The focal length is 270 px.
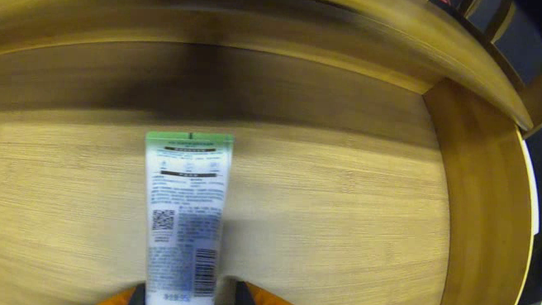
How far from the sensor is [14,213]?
119mm

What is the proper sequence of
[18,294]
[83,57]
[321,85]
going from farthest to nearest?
[321,85] > [83,57] > [18,294]

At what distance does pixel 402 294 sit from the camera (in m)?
0.199

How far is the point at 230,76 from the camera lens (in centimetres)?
20.7

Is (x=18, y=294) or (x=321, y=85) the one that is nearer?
(x=18, y=294)

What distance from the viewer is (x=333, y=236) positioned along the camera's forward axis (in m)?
0.191

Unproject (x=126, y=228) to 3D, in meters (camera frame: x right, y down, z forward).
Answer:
(-0.089, 0.055, 0.147)

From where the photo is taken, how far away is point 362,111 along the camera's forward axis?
0.241 metres

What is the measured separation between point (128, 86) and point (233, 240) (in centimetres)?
14.9

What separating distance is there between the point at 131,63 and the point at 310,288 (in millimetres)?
240

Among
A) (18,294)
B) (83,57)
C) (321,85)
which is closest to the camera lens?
(18,294)

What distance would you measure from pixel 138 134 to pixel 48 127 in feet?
0.237

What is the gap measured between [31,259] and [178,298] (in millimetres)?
111

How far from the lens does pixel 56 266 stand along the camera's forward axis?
120 mm

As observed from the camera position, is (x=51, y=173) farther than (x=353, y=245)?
No

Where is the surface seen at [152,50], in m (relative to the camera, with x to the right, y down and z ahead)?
(-0.089, -0.101, 0.194)

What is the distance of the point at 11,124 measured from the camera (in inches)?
5.39

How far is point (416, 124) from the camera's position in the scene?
0.268m

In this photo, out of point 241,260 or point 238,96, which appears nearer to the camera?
point 241,260

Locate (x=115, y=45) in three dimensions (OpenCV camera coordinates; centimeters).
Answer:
(-12.1, -10.9, 18.5)

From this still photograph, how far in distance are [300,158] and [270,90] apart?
6.6 centimetres

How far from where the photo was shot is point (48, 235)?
0.125 metres

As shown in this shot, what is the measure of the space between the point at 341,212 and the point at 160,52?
202 mm
